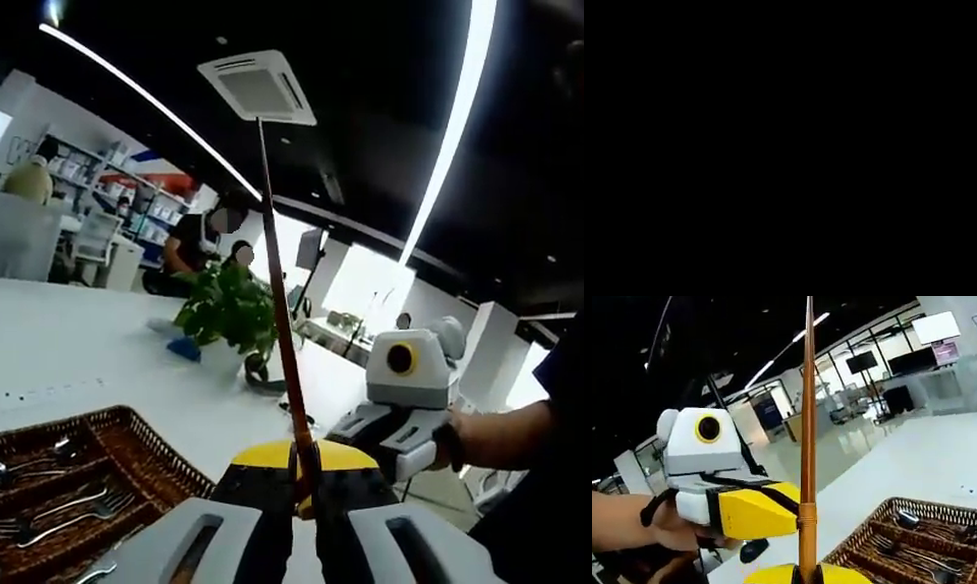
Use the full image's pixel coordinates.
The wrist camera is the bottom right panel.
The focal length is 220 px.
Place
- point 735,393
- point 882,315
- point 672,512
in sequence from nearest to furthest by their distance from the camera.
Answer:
point 672,512, point 882,315, point 735,393

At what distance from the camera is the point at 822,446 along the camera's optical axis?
14.993 ft

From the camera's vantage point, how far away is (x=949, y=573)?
8.39 inches

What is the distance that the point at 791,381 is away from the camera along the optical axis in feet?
22.32

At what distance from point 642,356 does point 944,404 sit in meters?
3.85

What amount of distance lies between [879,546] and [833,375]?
21.136 feet

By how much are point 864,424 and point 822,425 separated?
3.594ft

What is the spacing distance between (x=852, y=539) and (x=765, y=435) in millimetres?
6572

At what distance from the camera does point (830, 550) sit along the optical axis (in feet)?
1.45

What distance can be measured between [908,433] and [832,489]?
465 millimetres

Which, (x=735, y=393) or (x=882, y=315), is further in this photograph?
(x=735, y=393)

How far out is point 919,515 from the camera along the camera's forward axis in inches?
14.68

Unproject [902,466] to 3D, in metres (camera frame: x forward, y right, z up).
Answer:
(0.627, 0.384, -0.079)

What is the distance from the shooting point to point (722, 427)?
0.685 ft

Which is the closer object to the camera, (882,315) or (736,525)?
(736,525)

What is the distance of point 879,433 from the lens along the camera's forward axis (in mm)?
3722

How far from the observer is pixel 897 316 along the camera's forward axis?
446.9cm

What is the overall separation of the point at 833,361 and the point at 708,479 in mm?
6602

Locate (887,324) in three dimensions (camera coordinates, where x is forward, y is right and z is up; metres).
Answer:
(4.750, 2.657, 3.231)

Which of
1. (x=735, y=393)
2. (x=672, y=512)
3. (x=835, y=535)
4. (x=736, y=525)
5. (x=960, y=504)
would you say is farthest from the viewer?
(x=735, y=393)

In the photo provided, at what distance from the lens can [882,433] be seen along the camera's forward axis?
11.929 feet

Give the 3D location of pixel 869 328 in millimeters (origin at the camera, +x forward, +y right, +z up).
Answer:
(5187, 2283, 3233)

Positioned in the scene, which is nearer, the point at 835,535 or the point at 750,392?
the point at 835,535
